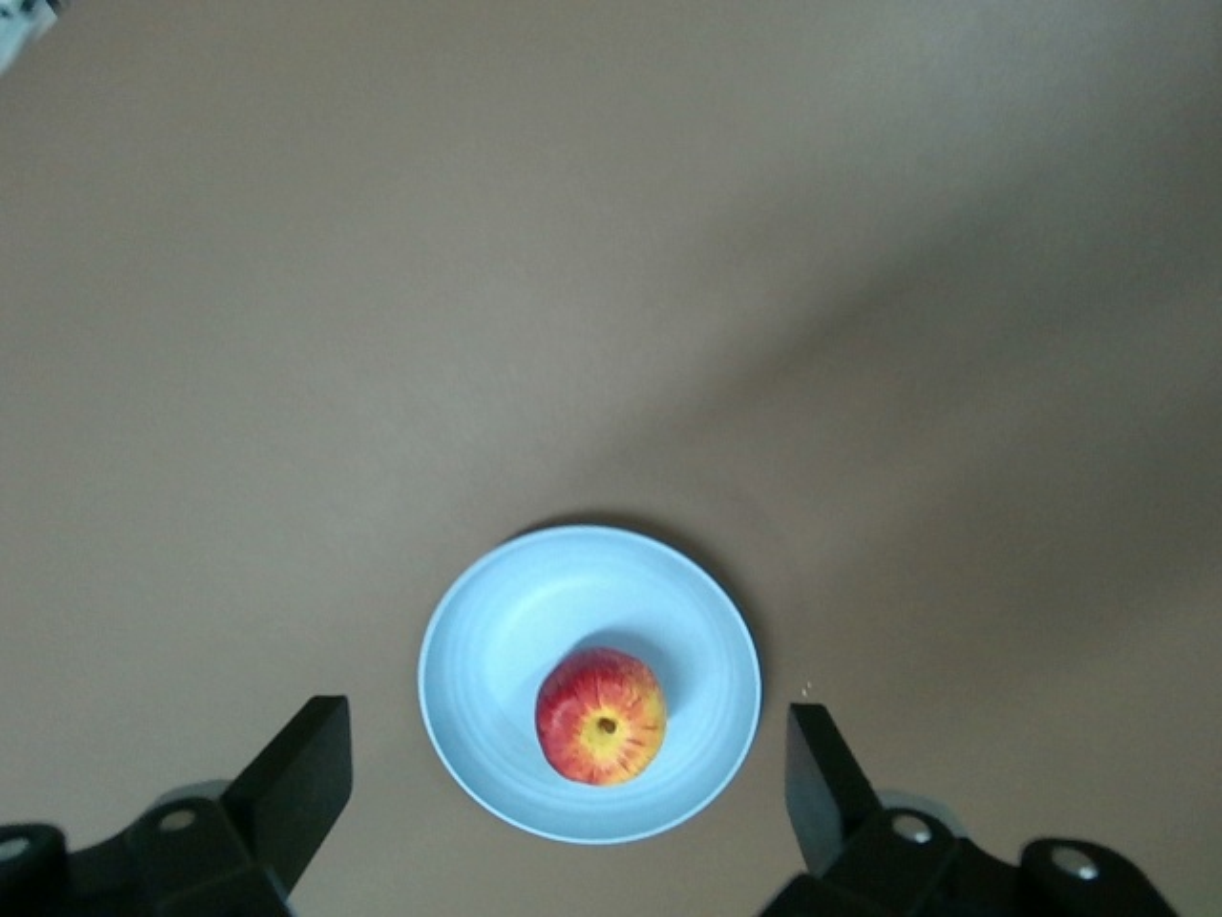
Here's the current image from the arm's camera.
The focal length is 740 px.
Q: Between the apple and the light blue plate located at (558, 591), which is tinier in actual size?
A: apple
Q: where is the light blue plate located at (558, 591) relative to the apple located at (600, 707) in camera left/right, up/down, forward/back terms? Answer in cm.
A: 2.6 to the left; 5.3 up; 4.9 forward
